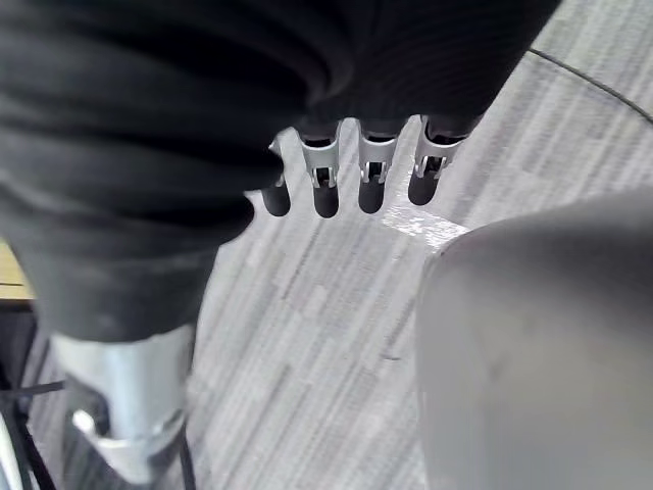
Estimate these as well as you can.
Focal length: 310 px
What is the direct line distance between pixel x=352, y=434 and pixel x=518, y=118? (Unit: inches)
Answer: 24.2 in.
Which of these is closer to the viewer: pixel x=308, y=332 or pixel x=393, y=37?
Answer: Pixel x=393, y=37.
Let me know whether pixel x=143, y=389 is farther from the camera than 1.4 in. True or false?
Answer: True.
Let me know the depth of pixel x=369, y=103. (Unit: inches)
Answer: 3.2 in.
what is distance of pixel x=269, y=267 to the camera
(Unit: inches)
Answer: 27.5 in.
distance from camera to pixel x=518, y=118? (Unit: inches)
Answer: 19.7 in.
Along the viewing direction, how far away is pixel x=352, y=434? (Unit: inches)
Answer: 22.2 in.
